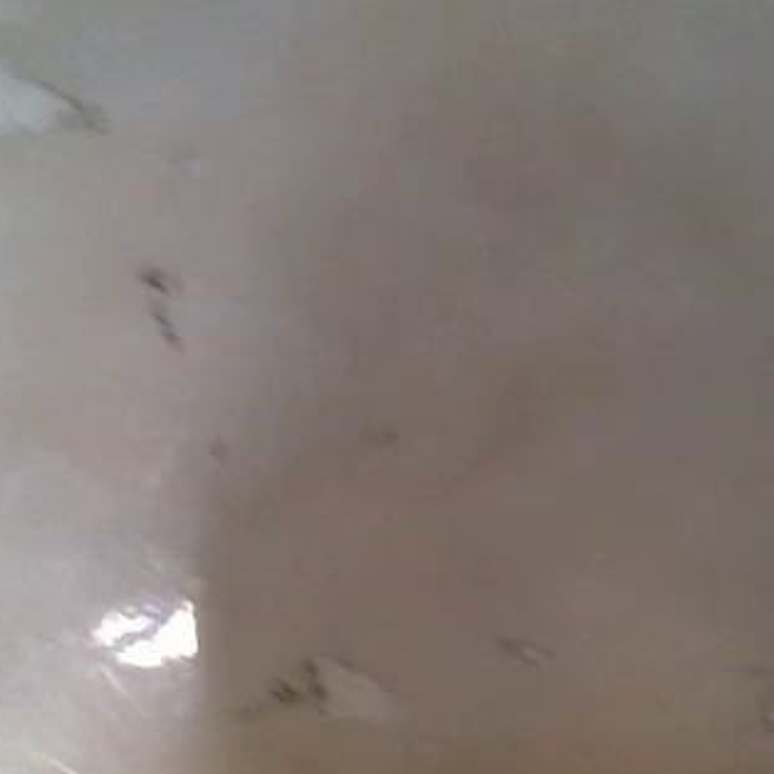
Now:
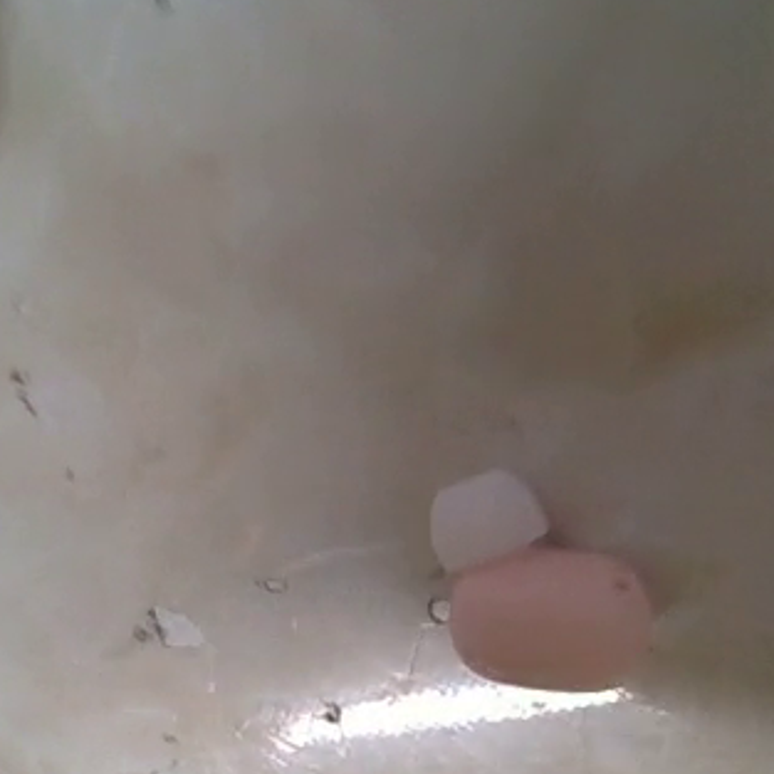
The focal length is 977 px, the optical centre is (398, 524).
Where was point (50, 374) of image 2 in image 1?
[220, 286]
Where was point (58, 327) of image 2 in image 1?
[254, 210]
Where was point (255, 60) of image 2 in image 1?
out of view
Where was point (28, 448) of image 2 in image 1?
[150, 398]
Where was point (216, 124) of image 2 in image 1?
out of view
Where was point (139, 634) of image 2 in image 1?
[282, 694]
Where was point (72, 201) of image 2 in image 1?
out of view
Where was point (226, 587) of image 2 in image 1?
[448, 648]
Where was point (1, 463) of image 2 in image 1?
[94, 414]
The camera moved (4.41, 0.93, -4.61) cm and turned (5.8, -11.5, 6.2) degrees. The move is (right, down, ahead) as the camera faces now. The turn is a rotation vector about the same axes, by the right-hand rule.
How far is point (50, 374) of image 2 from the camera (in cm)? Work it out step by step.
In image 1: (220, 286)
Lens distortion: small
With the camera's turn undone = (220, 286) rotated by (-5.8, 11.5, -6.2) degrees = (401, 401)
Parallax in x = 401 - 50 = 351 px
Pixels from centre = 401 - 398 = 3 px
Depth = (focal length * move right - pixels from centre * move ahead) / parallax = (977 * 4.41 - 3 * (-4.61)) / 351 = (4308.57 - (-13.83)) / 351 = 4322.4 / 351 = 12.3 cm
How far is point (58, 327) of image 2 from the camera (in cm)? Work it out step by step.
In image 1: (254, 210)
Lens distortion: small
With the camera's turn undone = (254, 210) rotated by (-5.8, 11.5, -6.2) degrees = (426, 325)
Parallax in x = 426 - 58 = 368 px
Pixels from centre = 426 - 398 = 28 px
Depth = (focal length * move right - pixels from centre * move ahead) / parallax = (977 * 4.41 - 28 * (-4.61)) / 368 = (4308.57 - (-129.08)) / 368 = 4437.65 / 368 = 12.1 cm
